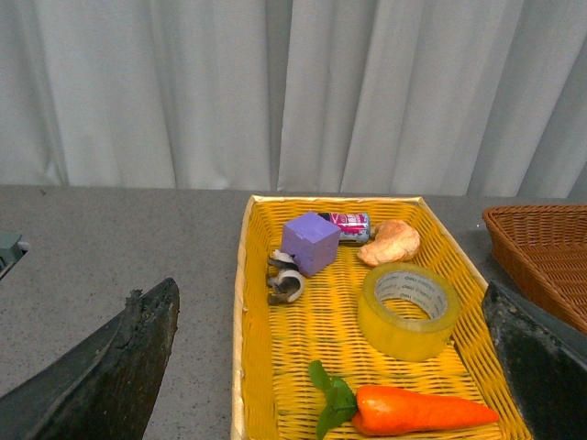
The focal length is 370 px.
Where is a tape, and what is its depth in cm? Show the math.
Position in the image: (408, 339)
Edges: (360, 296), (453, 327)
Apparent size = sqrt((453 - 360)**2 + (327 - 296)**2) = 98 px
Actual size ~ 10.2 cm
Depth = focal length * actual size / apparent size = 370 * 10.2 / 98 = 38.5 cm
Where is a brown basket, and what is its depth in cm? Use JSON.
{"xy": [538, 240], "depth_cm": 59.7}
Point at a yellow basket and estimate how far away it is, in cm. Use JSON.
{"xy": [278, 403], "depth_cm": 34.7}
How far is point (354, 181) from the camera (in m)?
0.720
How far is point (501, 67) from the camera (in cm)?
62.2
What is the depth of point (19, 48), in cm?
57.9
